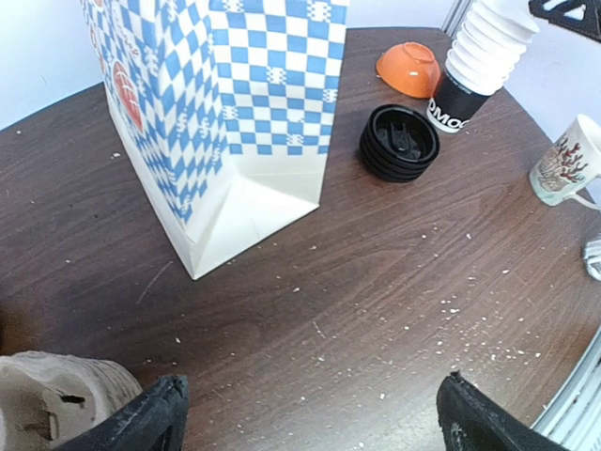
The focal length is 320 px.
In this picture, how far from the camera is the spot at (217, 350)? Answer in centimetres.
26.2 centimetres
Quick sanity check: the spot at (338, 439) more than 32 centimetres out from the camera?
No
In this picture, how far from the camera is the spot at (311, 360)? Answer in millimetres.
272 millimetres
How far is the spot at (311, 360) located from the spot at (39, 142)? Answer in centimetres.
45.7 centimetres
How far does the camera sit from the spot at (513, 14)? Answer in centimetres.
24.4 centimetres
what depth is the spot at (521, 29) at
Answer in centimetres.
25.2 centimetres
